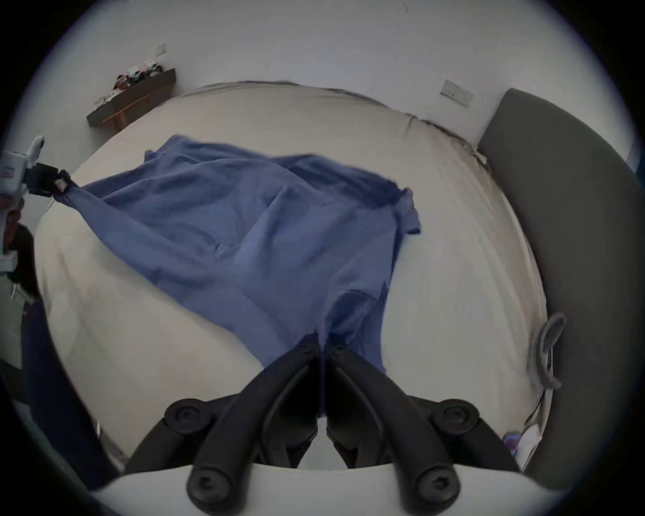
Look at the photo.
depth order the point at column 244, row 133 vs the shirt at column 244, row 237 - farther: the point at column 244, row 133
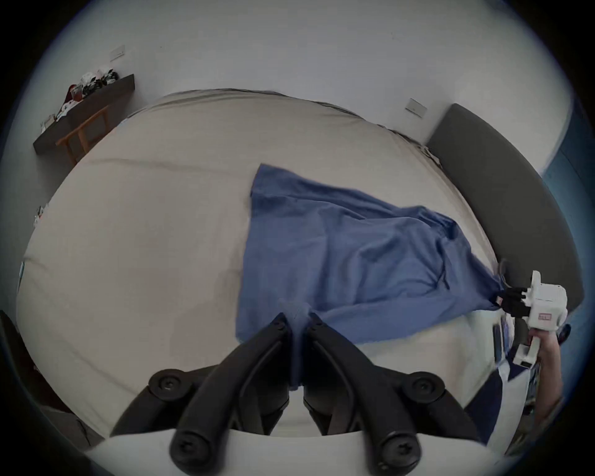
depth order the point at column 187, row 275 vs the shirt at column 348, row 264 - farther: the shirt at column 348, row 264
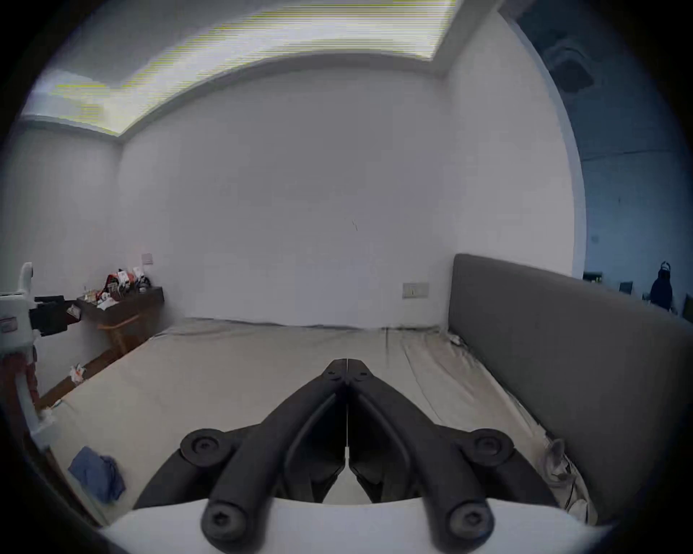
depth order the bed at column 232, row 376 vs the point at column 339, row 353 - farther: the point at column 339, row 353
